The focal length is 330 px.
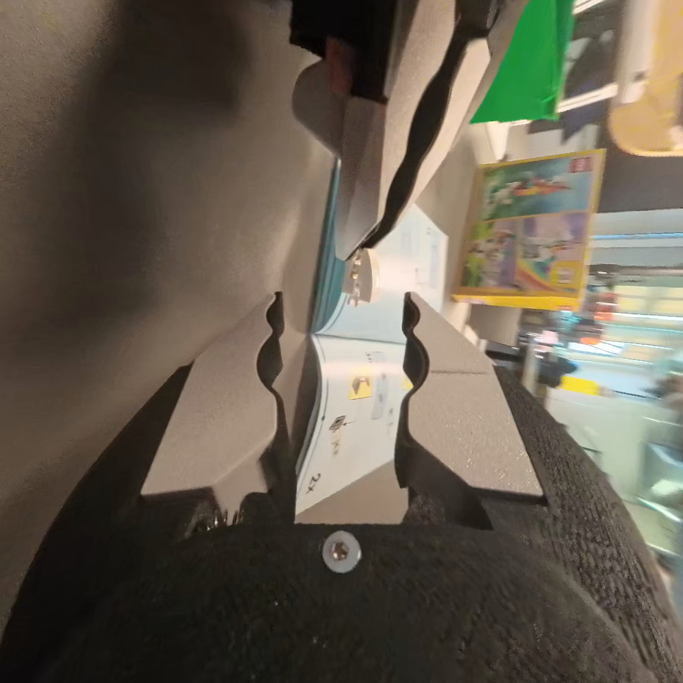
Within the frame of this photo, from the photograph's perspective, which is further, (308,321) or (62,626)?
(308,321)

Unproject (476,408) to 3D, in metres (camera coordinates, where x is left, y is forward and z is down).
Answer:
(-0.032, 0.080, 0.016)

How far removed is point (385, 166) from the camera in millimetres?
120

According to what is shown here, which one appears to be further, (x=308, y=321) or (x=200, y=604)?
(x=308, y=321)

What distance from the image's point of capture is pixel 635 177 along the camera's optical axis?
162.0 centimetres

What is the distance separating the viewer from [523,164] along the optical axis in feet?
1.366

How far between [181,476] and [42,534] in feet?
0.302

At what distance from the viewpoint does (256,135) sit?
0.157 metres

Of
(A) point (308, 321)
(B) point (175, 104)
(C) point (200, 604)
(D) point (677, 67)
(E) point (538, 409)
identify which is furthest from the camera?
(D) point (677, 67)

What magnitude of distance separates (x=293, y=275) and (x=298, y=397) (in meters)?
0.077

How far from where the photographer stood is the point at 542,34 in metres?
0.221

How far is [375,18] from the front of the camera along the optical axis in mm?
91

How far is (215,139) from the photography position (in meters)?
0.140

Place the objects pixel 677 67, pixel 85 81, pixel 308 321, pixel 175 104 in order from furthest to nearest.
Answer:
pixel 677 67 → pixel 308 321 → pixel 175 104 → pixel 85 81

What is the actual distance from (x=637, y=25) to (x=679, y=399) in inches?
256.69

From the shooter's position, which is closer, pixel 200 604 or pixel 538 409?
pixel 200 604

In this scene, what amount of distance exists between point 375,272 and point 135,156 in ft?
0.342

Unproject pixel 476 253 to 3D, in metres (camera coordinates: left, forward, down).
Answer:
(-0.178, 0.425, -0.118)

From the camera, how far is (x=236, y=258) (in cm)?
15.9

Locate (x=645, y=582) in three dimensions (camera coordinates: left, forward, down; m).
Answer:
(-0.046, 0.052, 0.036)

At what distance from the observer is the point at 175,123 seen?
126 mm

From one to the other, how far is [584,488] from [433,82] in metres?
0.145
